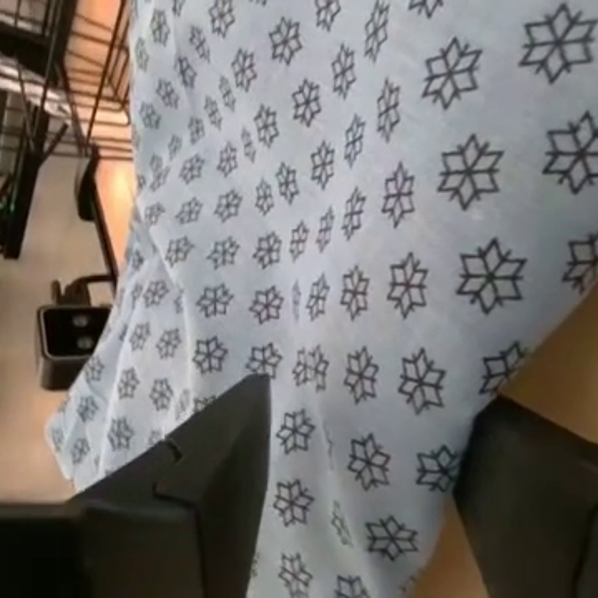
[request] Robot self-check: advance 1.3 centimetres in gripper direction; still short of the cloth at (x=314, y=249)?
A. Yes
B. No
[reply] A
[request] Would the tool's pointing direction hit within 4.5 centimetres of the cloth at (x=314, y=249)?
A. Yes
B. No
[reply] A
